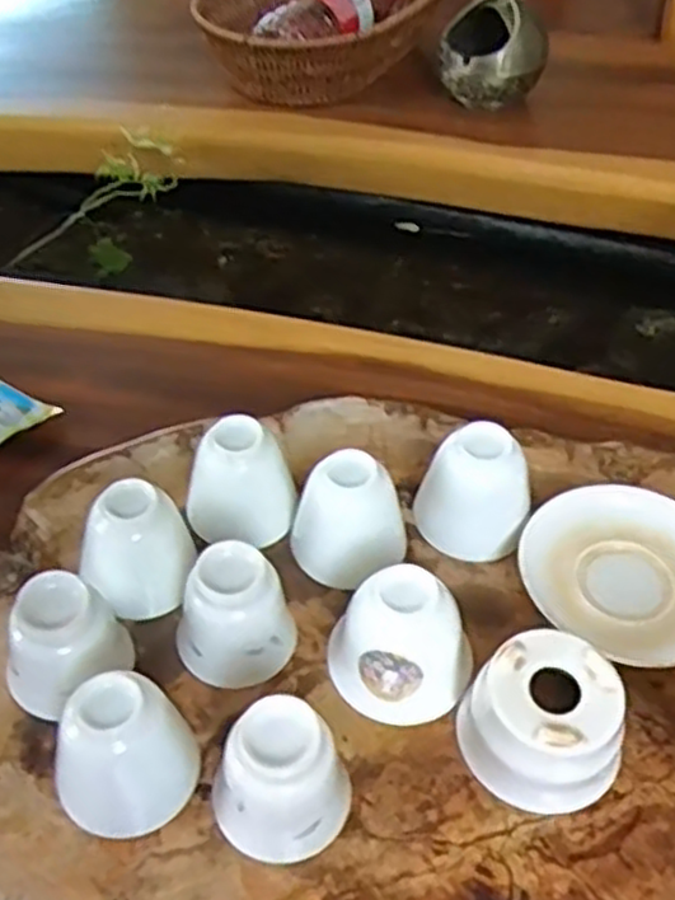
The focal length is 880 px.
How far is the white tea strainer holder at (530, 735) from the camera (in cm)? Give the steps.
Endpoints: (544, 628), (544, 815)
Actual span ≈ 7.1 cm
Span in the image = 815 − 628 = 187 px
Depth = focal length × actual span / span in the image = 880 × 7.1 / 187 = 33.4 cm
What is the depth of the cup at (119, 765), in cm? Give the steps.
Endpoints: (127, 671), (127, 839)
Actual span ≈ 6.2 cm
Span in the image = 839 − 671 = 168 px
Depth = focal length × actual span / span in the image = 880 × 6.2 / 168 = 32.5 cm
